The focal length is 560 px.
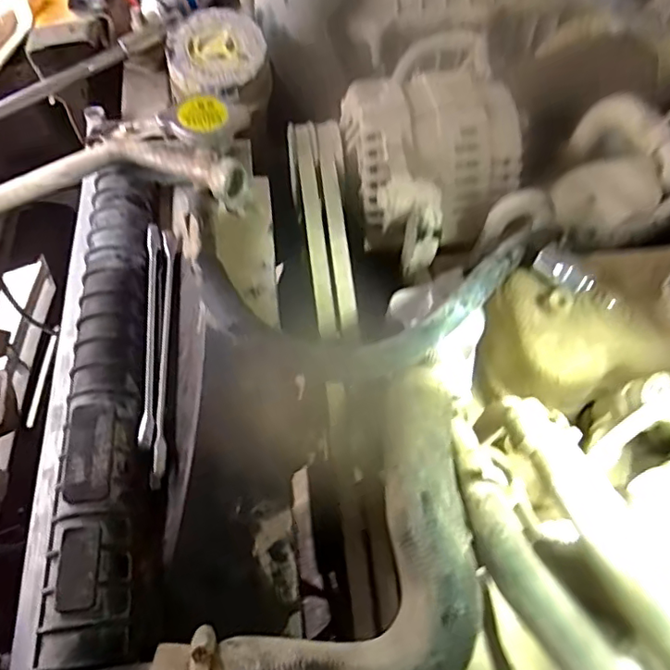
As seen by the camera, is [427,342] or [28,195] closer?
[427,342]

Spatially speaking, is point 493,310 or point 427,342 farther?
point 493,310

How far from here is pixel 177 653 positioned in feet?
0.85

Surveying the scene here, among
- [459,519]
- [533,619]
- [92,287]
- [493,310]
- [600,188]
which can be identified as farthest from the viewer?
[600,188]

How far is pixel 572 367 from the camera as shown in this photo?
0.36 m

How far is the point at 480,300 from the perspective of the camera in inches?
13.97

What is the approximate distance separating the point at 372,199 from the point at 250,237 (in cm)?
11.6

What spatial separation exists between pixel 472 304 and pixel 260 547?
0.19m

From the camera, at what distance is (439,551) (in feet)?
0.93

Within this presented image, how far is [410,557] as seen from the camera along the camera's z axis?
0.954 feet

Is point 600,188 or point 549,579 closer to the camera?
point 549,579

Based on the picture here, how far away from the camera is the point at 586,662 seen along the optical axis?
25.9 cm

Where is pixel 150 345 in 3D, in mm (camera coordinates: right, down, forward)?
(-117, 7, 352)

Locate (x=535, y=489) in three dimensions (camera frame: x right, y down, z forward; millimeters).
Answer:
(139, 107, 386)

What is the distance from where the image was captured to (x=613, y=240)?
435mm

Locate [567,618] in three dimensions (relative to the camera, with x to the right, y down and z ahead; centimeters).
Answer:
(11.0, 13.4, 26.4)

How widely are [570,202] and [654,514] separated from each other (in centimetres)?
25.0

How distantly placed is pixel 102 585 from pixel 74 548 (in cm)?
2.4

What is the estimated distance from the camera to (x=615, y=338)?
369 mm

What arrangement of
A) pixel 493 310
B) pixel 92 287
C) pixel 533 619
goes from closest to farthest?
pixel 533 619
pixel 92 287
pixel 493 310

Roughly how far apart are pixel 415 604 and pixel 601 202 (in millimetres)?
338

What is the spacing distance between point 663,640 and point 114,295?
353mm

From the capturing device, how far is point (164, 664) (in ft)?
0.84
